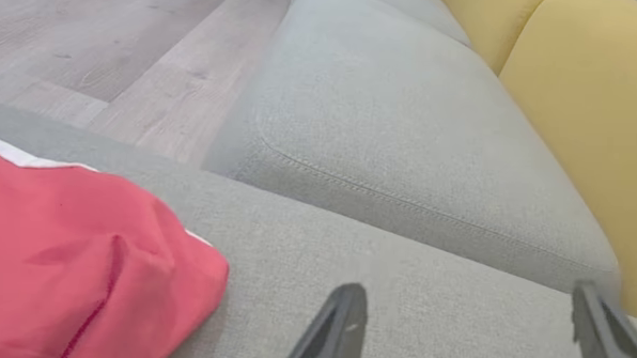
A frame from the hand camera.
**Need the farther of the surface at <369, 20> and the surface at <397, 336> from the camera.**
the surface at <369, 20>

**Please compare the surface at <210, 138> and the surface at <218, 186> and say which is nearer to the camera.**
the surface at <218, 186>

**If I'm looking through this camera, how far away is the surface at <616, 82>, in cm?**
93.1 cm

